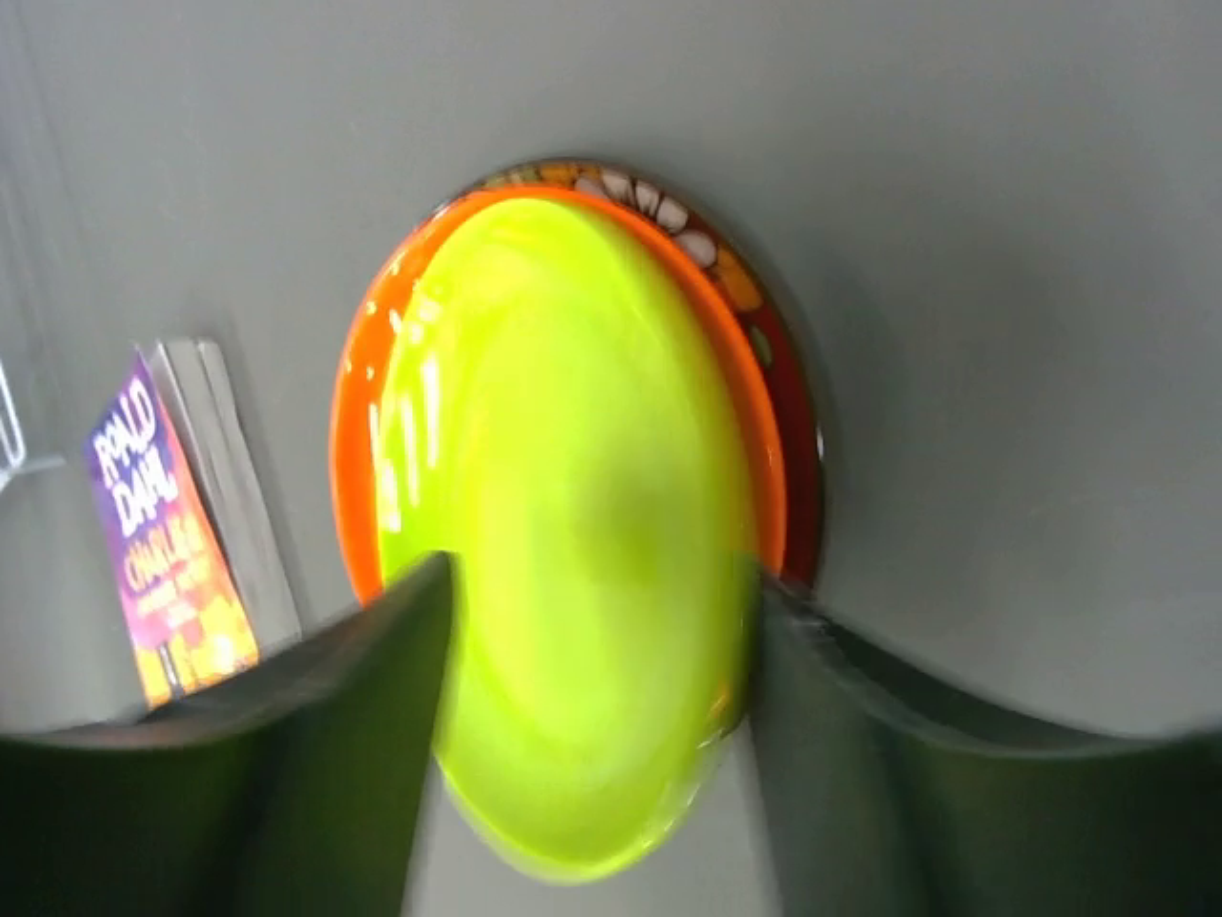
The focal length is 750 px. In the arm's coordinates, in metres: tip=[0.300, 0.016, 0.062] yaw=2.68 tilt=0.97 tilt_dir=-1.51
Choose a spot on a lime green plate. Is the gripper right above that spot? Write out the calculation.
Lime green plate: pixel (558, 434)
Where the gripper would land: (602, 563)
Gap right in the image ≈ -0.012 m
Gap up in the image ≈ 0.025 m
Image right, in the arm's axes = (cos(yaw), sin(yaw)) = (cos(2.68), sin(2.68)) = (-0.895, 0.445)
Image up, in the arm's axes = (-sin(yaw), cos(yaw)) = (-0.445, -0.895)
Move = gap right × image right + gap up × image up = -0.012 × (-0.895, 0.445) + 0.025 × (-0.445, -0.895) = (0.000, -0.028) m
Target = tip + move = (0.300, 0.016) + (0.000, -0.028) = (0.300, -0.012) m
Distance to move = √(0.000² + (-0.028)²) = 0.028 m
Lined up (within 0.02 m)? 0.028 ≥ 0.02, so no
